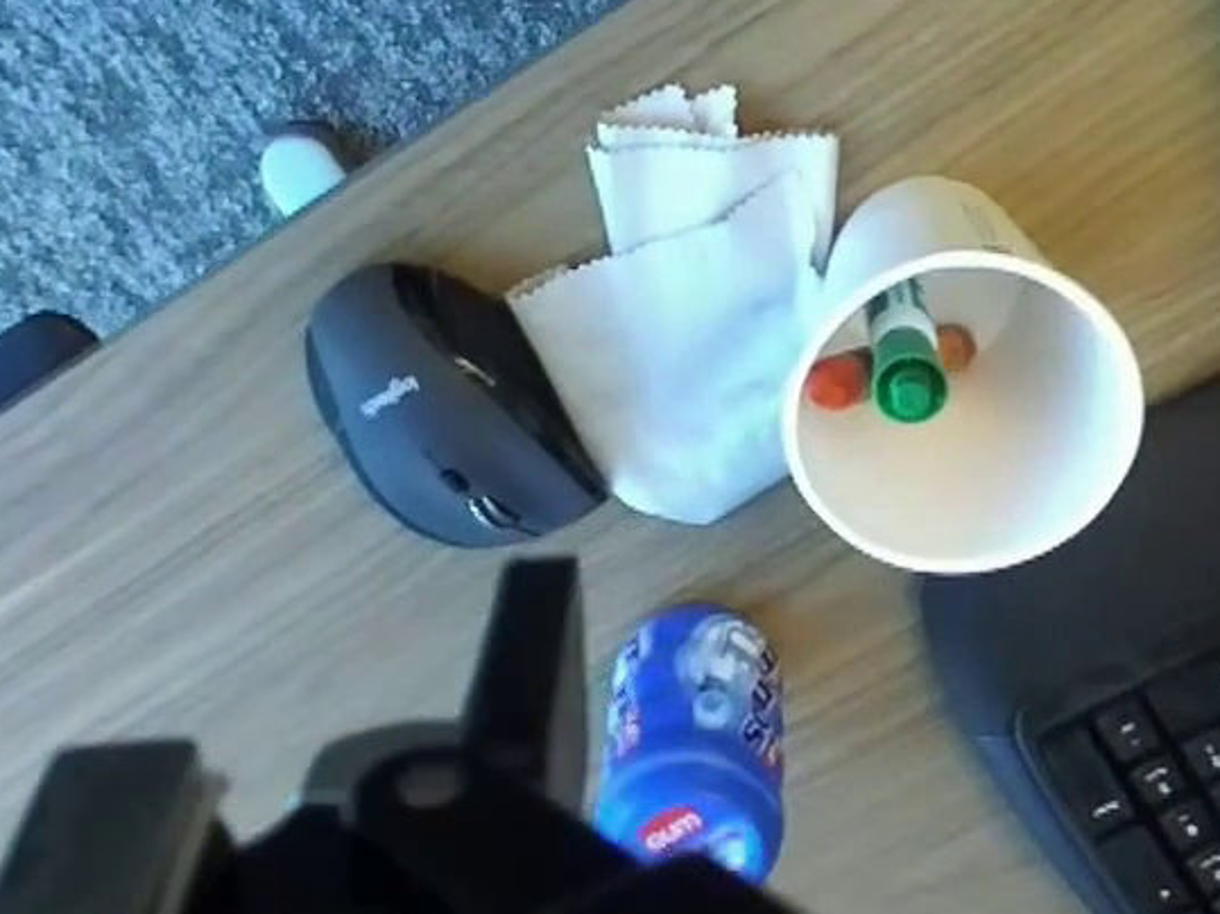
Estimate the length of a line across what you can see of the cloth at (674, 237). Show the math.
Physical size ≈ 13.3 cm
Edges: (623, 501), (703, 93)
Size in pixels = sqrt((703 - 623)^2 + (501 - 93)^2) = 416 px
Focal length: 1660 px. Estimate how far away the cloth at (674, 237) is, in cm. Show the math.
Depth = focal length * physical size / size in pixels = 1660 * 13.3 / 416 = 53.1 cm
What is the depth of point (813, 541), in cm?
55.1
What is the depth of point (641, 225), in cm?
49.6
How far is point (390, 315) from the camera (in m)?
0.496
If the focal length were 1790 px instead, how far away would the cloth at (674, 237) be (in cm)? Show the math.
Depth = focal length * physical size / size in pixels = 1790 * 13.3 / 416 = 57.2 cm
